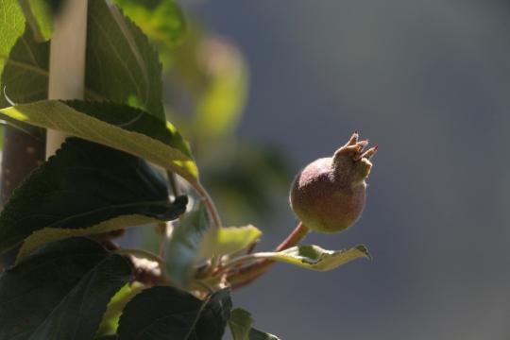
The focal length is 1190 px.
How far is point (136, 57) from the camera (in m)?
0.337
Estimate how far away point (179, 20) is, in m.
0.406
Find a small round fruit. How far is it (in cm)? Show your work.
Pixel: (333, 188)
Edges: (306, 226), (367, 141)
Size in the image = √((367 − 306)² + (226 − 141)²) = 105 px
True size ≈ 2.8 cm
Distance from the camera = focal length × true size / size in the image = 1190 × 2.8 / 105 = 31.7 cm
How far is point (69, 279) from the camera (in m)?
0.310
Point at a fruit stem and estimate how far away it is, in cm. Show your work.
Pixel: (264, 263)
Edges: (231, 285), (307, 228)
Size in the image = √((307 − 231)² + (285 − 228)²) = 95 px
True size ≈ 2.7 cm
Distance from the camera = focal length × true size / size in the image = 1190 × 2.7 / 95 = 33.8 cm
